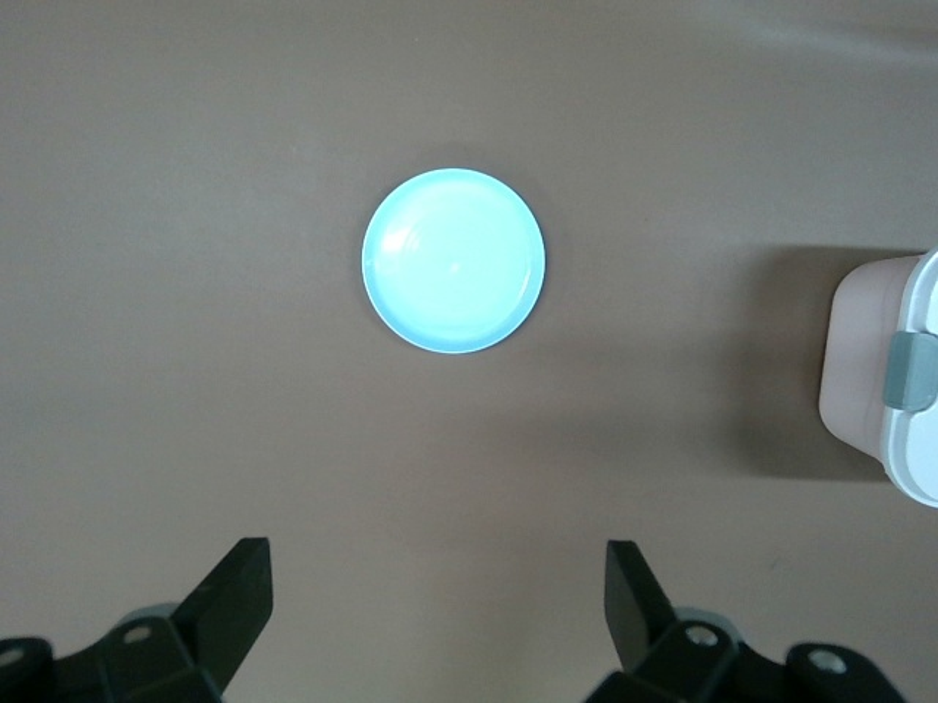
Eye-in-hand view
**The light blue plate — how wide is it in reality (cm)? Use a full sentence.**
The breadth of the light blue plate is about 18.5 centimeters.

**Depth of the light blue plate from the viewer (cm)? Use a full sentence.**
The scene depth at the light blue plate is 58.5 centimeters.

